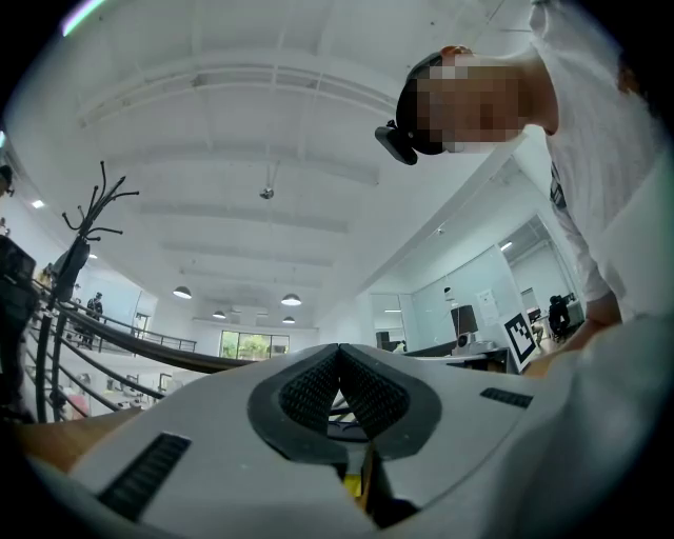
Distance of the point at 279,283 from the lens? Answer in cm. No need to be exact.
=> 638 cm, roughly.
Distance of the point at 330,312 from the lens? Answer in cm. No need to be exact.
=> 591 cm, roughly.
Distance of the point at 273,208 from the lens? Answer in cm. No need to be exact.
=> 347 cm, roughly.
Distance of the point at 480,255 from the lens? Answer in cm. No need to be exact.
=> 277 cm, roughly.
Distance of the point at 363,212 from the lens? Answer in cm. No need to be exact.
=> 343 cm, roughly.
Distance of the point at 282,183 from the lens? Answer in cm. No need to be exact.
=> 290 cm, roughly.
